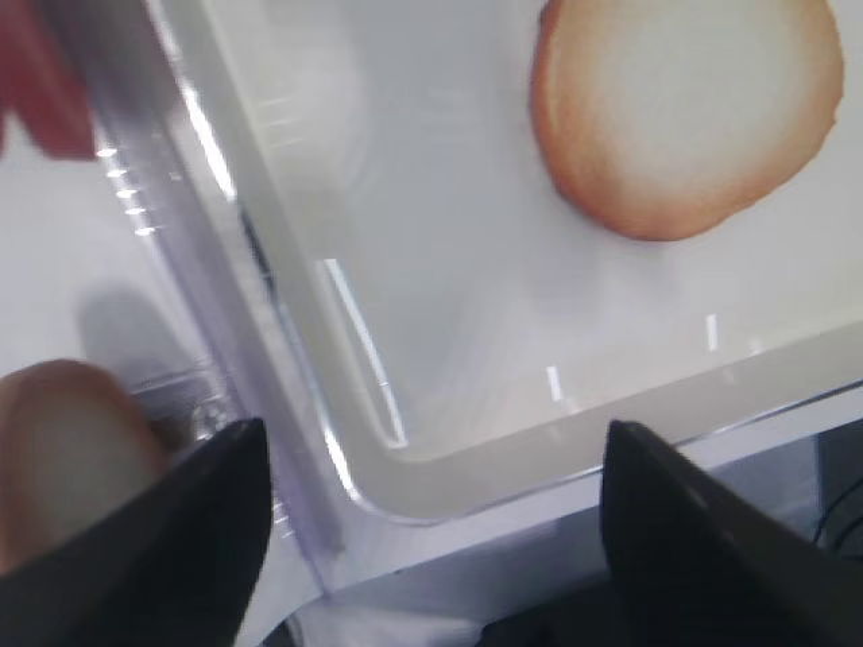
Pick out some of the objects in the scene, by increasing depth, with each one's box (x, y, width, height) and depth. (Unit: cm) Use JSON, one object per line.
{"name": "red object", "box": [0, 0, 94, 159], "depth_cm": 12.4}
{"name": "brown oval object", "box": [0, 360, 167, 213], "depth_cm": 16.3}
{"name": "brown oval object", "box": [531, 0, 313, 240], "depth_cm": 21.6}
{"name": "white plastic tray", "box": [186, 0, 677, 519], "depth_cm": 23.1}

